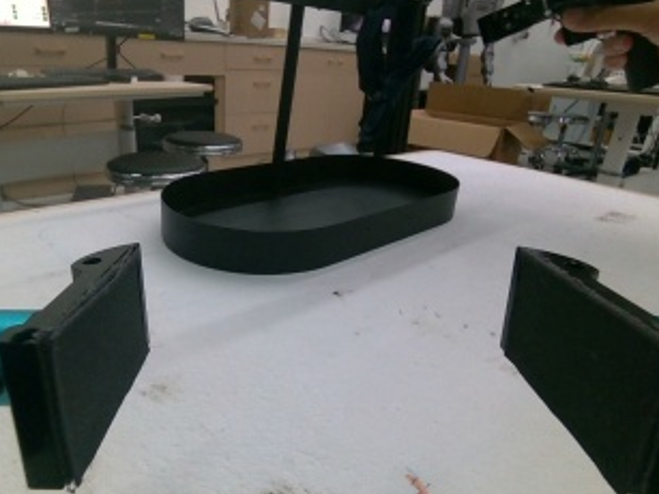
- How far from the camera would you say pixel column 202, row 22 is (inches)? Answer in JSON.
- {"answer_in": 95.4}
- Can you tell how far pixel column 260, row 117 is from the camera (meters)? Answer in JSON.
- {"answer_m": 2.690}
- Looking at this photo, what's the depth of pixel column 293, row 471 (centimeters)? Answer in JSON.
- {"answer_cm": 16.5}
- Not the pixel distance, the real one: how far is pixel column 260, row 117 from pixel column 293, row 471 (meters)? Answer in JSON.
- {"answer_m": 2.689}
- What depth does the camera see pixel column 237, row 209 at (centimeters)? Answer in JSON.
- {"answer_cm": 43.5}
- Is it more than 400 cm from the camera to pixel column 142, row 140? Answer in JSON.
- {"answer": false}
